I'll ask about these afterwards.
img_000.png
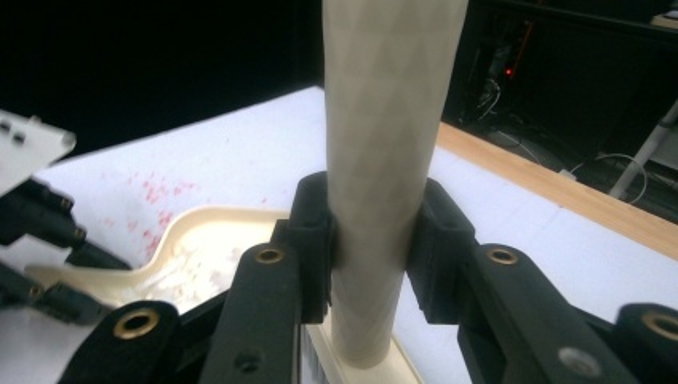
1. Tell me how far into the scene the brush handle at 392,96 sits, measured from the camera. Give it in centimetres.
6.3 cm or so.
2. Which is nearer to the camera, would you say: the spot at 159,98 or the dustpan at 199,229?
Looks like the dustpan at 199,229.
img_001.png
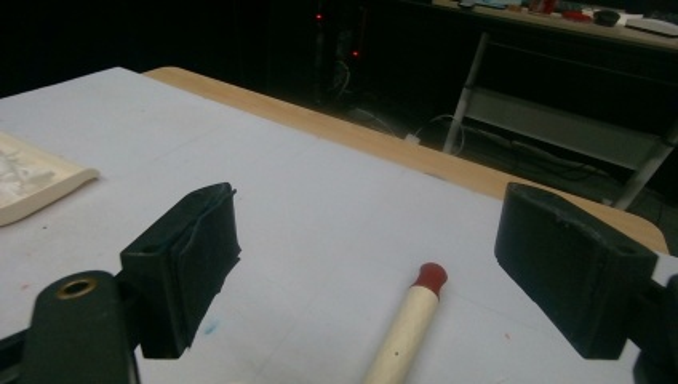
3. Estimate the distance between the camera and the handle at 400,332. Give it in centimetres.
22.0 cm, roughly.
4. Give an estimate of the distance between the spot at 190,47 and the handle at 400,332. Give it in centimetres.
approx 150.3 cm
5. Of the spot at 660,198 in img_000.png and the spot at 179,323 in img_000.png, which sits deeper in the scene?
That's the spot at 660,198 in img_000.png.
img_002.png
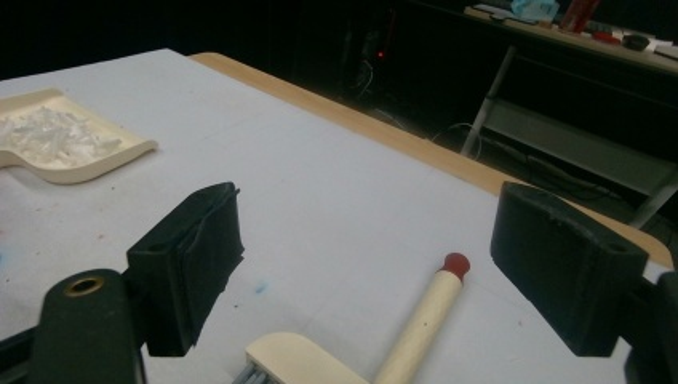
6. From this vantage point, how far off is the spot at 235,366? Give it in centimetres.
About 21.8 cm from the camera.
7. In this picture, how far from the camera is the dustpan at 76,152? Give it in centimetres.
Around 32.0 cm.
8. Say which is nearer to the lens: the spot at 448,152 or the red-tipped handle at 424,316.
The red-tipped handle at 424,316, by the look of it.
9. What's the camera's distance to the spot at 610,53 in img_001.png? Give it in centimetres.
Roughly 84.5 cm from the viewpoint.
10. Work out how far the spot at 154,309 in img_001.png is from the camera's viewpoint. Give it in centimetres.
The camera is 6.4 cm from the spot at 154,309 in img_001.png.
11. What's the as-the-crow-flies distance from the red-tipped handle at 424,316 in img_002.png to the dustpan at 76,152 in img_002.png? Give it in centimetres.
Roughly 33.6 cm.
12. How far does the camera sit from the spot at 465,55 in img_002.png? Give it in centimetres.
Looks like 160.5 cm.
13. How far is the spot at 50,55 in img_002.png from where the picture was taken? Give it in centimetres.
That's 96.3 cm.
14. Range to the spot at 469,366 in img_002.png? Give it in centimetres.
Depth: 24.2 cm.
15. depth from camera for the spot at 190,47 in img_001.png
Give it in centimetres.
It's roughly 140.2 cm from the lens.
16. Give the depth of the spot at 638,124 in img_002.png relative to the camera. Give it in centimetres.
Estimated at 130.8 cm.
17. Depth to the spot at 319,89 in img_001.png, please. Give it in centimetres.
About 184.2 cm.
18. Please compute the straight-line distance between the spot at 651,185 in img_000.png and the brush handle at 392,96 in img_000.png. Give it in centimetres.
Just about 194.1 cm.
